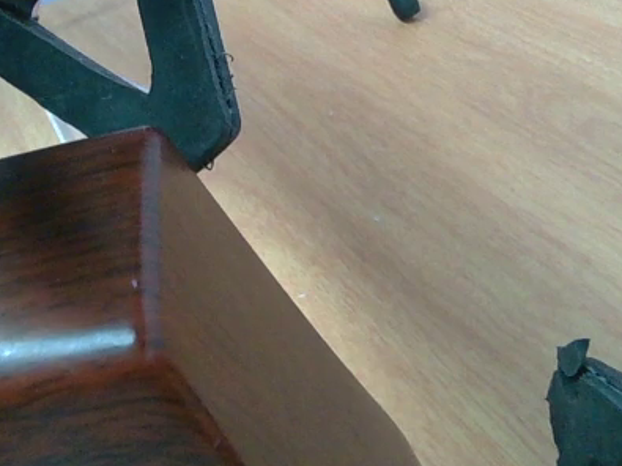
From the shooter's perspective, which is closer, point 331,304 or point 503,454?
point 503,454

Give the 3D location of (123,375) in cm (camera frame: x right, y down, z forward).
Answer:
(-1.8, 1.3, 5.8)

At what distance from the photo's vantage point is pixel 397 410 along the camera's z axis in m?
0.261

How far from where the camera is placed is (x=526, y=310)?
11.19 inches

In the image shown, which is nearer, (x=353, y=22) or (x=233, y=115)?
(x=233, y=115)

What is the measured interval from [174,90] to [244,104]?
1.095 feet

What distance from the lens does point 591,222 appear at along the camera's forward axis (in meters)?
0.312

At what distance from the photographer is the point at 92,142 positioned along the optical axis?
0.078 m

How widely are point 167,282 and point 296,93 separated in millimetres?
371

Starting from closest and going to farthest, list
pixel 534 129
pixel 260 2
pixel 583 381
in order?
pixel 583 381 → pixel 534 129 → pixel 260 2

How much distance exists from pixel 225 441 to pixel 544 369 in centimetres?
22.6

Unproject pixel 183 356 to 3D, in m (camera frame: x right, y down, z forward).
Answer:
(-0.013, 0.012, 0.063)

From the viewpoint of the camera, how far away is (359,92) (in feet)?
1.354

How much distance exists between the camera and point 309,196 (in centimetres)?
35.1

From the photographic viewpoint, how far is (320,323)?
29.4 centimetres

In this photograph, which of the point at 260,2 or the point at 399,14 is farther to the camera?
the point at 260,2

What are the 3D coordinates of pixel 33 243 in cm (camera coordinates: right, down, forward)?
(-3.1, 0.1, 6.7)

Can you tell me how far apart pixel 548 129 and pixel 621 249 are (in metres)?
0.091

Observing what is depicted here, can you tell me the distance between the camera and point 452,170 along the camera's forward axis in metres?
0.350

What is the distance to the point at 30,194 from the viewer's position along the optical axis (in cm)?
7.3

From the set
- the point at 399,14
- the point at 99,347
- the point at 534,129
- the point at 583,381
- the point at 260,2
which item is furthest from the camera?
the point at 260,2

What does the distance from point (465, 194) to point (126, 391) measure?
0.297 metres
